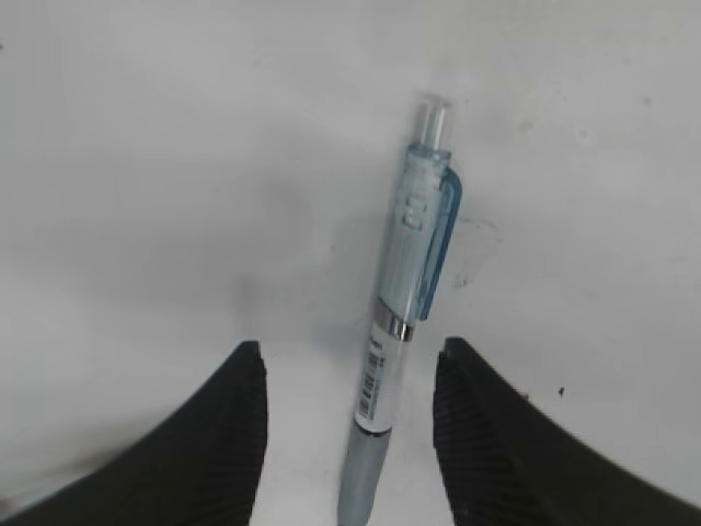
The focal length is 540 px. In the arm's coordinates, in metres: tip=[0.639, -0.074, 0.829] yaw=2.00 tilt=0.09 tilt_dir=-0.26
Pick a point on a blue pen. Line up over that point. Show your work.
Blue pen: pixel (395, 330)
Going straight down, the gripper lands at: (352, 275)
Error right in the picture ≈ 0.012 m
Error up in the picture ≈ -0.011 m
Picture right, in the arm's axes = (cos(yaw), sin(yaw)) = (cos(2.00), sin(2.00)) = (-0.416, 0.909)
Picture up, in the arm's axes = (-sin(yaw), cos(yaw)) = (-0.909, -0.416)
Move = error right × picture right + error up × picture up = 0.012 × (-0.416, 0.909) + (-0.011) × (-0.909, -0.416) = (0.005, 0.015) m
Target = tip + move = (0.639, -0.074) + (0.005, 0.015) = (0.644, -0.059) m
Length of the move = √(0.005² + 0.015²) = 0.016 m
Lined up before moving (within 0.02 m)? 0.016 < 0.02, so yes
